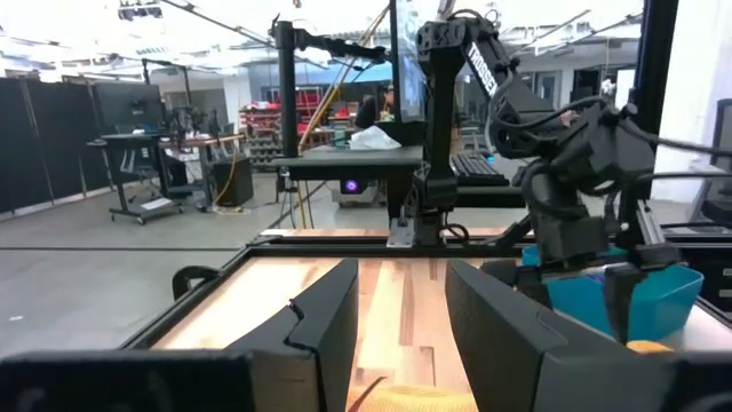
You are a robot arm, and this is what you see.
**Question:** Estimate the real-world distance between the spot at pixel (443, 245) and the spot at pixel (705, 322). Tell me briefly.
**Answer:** Approximately 392 mm.

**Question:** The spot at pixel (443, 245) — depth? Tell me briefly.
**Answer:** The camera is 729 mm from the spot at pixel (443, 245).

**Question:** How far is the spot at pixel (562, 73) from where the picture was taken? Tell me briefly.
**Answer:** The spot at pixel (562, 73) sits about 4070 mm away.

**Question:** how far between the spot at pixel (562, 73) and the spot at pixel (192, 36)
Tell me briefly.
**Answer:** Estimated: 4260 mm.

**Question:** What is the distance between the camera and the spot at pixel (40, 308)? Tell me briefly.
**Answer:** The spot at pixel (40, 308) sits about 2143 mm away.

